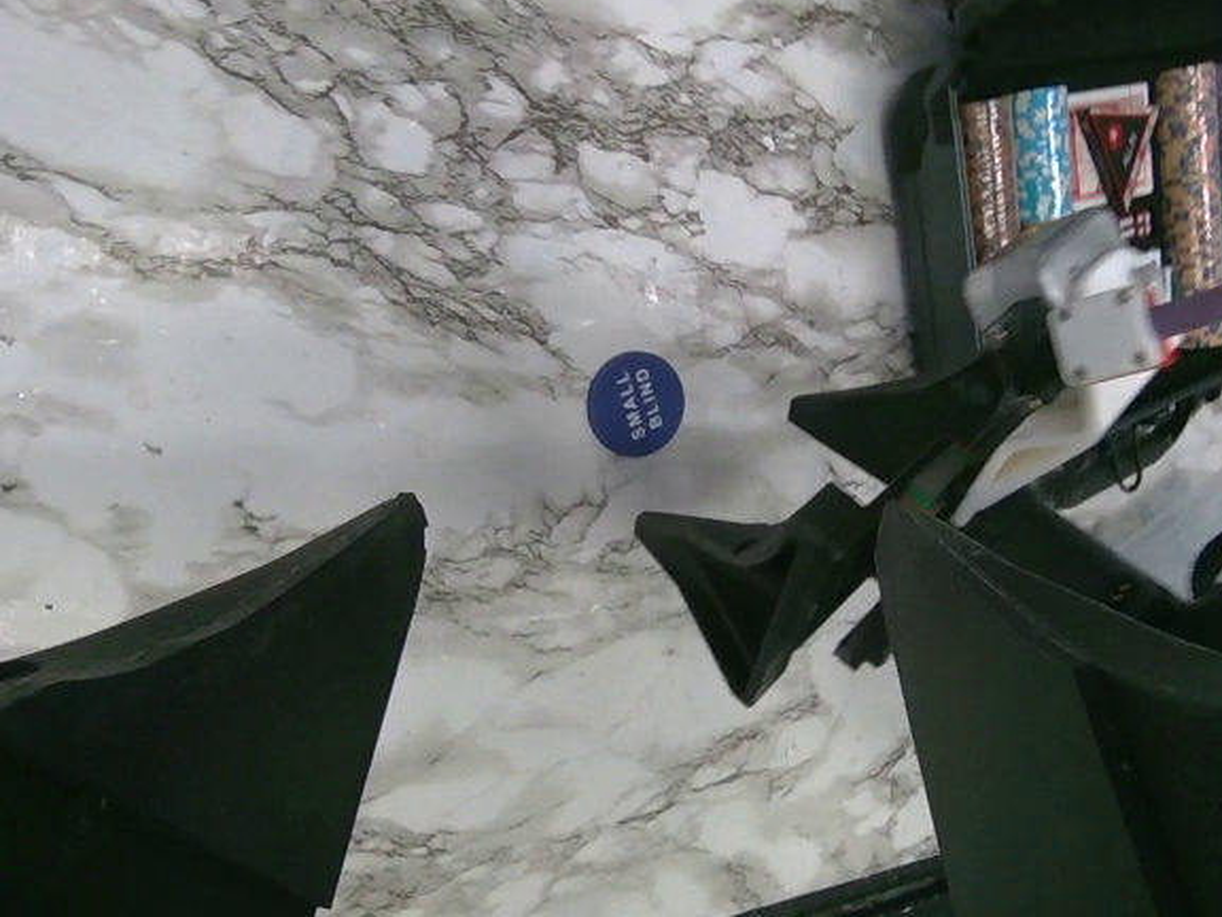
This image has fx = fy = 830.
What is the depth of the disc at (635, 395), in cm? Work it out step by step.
True size ≈ 4.8 cm
Opposite edges: (635, 351), (635, 457)
Size in the image = 457 - 351 = 106 px
Depth = focal length · true size / size in the image = 830 · 4.8 / 106 = 37.6 cm
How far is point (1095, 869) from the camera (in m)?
0.073
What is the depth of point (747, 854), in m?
0.440
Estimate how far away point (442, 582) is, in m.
0.340
